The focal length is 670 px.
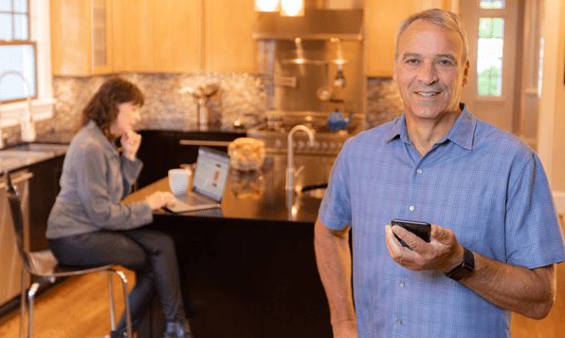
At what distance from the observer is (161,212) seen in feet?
10.8

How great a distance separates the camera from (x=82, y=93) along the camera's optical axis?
6.34m

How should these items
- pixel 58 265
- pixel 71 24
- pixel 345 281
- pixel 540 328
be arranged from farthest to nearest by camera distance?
pixel 71 24 > pixel 540 328 > pixel 58 265 > pixel 345 281

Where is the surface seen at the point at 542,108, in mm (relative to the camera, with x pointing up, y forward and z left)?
(634, 6995, -2741)

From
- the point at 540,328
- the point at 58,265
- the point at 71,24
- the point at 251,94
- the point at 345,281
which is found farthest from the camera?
the point at 251,94

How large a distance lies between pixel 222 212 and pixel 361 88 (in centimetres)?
362

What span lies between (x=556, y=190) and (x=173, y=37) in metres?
4.36

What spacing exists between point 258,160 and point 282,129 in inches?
80.7

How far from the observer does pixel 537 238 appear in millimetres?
1478

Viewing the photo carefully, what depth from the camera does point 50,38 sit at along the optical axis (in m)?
5.73

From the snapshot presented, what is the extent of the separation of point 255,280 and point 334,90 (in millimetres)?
3548

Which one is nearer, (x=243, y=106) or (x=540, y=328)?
(x=540, y=328)

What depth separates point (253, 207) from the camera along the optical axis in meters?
3.32

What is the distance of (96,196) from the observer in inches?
131

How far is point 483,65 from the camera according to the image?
35.4 ft

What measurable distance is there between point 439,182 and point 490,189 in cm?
12

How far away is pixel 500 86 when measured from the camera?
1070 centimetres

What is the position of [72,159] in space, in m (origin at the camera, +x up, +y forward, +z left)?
(0.05, 3.39, 1.06)

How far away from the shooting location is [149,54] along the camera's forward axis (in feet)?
22.0

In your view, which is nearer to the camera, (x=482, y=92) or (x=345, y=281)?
(x=345, y=281)

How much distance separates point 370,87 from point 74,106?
9.26 ft

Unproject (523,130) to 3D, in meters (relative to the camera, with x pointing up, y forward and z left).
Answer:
(0.59, 10.19, -3.70)
